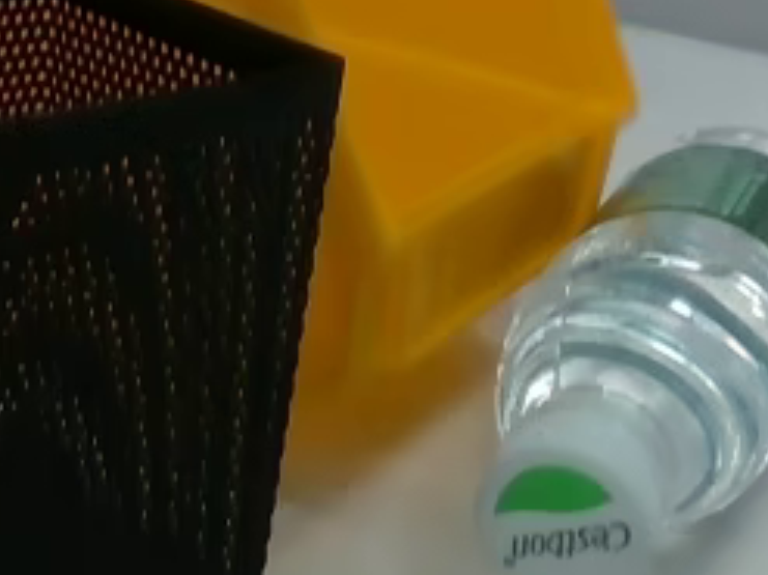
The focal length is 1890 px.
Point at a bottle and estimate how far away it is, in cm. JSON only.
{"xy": [660, 355], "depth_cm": 35.7}
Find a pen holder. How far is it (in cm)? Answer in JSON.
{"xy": [17, 181], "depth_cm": 25.1}
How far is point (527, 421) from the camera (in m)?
0.343
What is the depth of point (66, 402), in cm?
27.7
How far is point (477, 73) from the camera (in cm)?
46.9
